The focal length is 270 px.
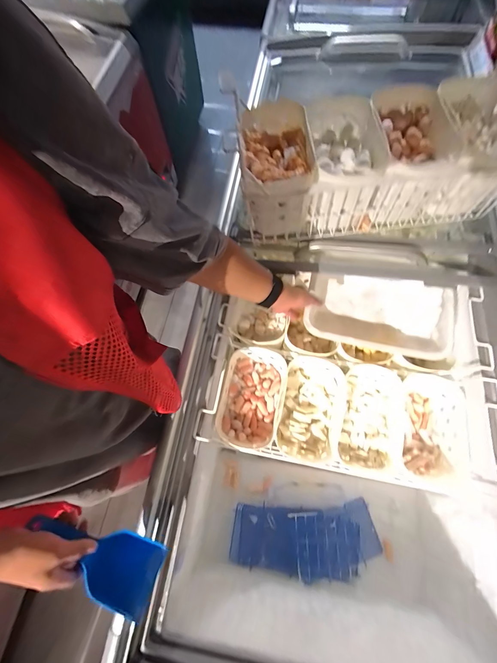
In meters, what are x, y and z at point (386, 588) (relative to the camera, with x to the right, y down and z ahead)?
(0.384, 0.718, 0.758)

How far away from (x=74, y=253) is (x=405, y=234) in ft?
2.75

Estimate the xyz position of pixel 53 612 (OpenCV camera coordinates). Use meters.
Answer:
(-0.964, 1.383, 1.340)

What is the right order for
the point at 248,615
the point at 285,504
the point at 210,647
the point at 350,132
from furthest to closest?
the point at 285,504
the point at 350,132
the point at 248,615
the point at 210,647

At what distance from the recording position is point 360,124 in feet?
2.31

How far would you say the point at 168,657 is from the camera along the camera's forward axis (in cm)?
47.1

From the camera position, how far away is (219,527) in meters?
0.81

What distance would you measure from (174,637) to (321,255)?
89.4 centimetres

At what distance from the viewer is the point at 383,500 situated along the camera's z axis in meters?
0.84

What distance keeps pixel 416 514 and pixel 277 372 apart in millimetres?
571

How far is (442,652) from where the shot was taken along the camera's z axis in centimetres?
56.3

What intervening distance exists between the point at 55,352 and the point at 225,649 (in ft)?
2.03

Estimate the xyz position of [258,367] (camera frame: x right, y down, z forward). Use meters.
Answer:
(0.030, 0.110, 0.837)

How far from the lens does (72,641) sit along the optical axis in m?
1.25

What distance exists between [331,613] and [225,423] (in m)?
0.49

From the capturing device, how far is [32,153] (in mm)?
168

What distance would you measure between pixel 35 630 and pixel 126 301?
6.113ft

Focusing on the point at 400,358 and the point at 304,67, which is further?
the point at 304,67

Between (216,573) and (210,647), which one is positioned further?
(216,573)

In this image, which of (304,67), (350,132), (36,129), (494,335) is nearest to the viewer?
(36,129)

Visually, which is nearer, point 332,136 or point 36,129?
point 36,129

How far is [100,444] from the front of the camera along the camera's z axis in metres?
0.40

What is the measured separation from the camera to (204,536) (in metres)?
0.80
